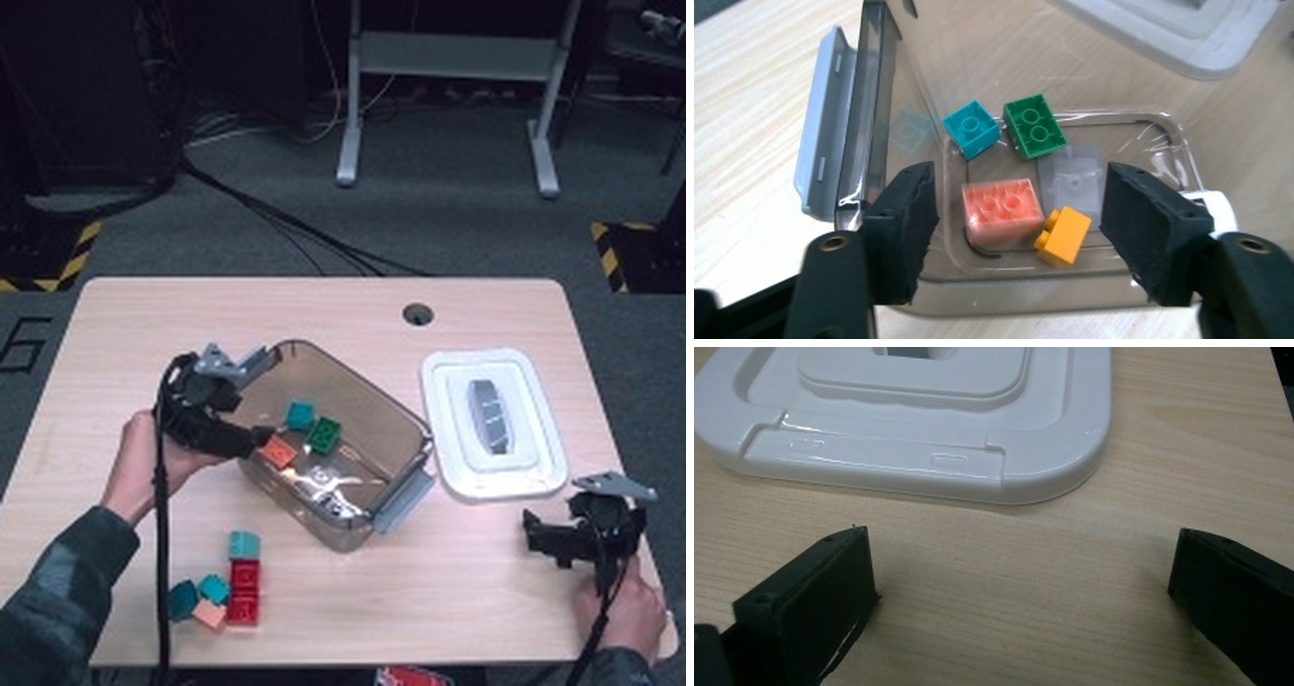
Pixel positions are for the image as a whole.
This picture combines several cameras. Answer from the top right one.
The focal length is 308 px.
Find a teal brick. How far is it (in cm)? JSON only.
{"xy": [973, 127], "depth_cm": 23.6}
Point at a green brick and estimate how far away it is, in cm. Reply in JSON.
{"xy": [1034, 126], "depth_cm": 23.1}
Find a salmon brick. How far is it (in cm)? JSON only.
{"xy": [1003, 208], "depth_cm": 19.5}
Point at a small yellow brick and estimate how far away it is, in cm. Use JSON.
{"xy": [1062, 235], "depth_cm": 18.9}
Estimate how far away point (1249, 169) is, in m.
0.246
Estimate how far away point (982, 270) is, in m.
0.216
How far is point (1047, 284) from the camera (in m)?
0.212
